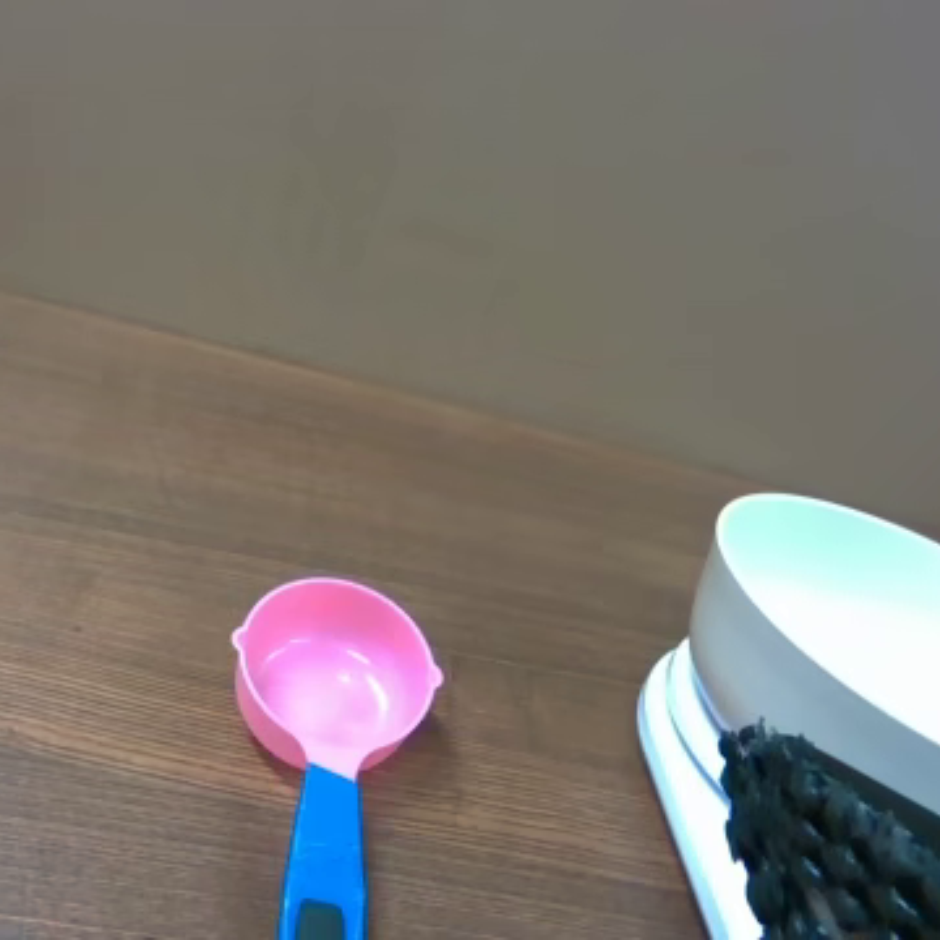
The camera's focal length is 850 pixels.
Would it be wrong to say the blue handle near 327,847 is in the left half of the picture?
no
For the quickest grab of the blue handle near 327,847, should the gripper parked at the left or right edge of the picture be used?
left
